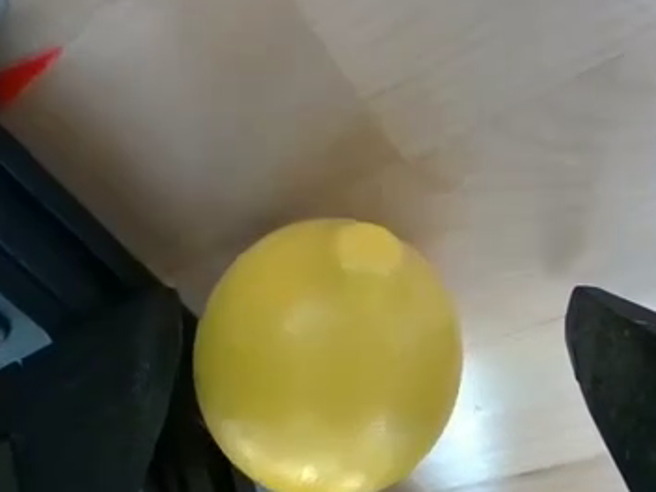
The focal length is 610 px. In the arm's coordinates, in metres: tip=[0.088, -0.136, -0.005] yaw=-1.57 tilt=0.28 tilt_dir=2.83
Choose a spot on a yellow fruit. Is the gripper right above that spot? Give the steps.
Yellow fruit: at (327, 358)
Going straight down, the gripper lands at: (357, 312)
Gap right in the image ≈ -0.005 m
Gap up in the image ≈ 0.012 m (measured parallel to the ground, though from here the point appears below the landing spot)
Image right, in the arm's axes = (cos(yaw), sin(yaw)) = (cos(-1.57), sin(-1.57)) = (0.001, -1.000)
Image up, in the arm's axes = (-sin(yaw), cos(yaw)) = (1.000, 0.001)
Move = gap right × image right + gap up × image up = -0.005 × (0.001, -1.000) + 0.012 × (1.000, 0.001) = (0.012, 0.005) m
New position = tip + move = (0.088, -0.136) + (0.012, 0.005) = (0.100, -0.131) m
Length of the move = √(0.012² + 0.005²) = 0.013 m
Lined up (within 0.02 m)? 0.013 < 0.02, so yes
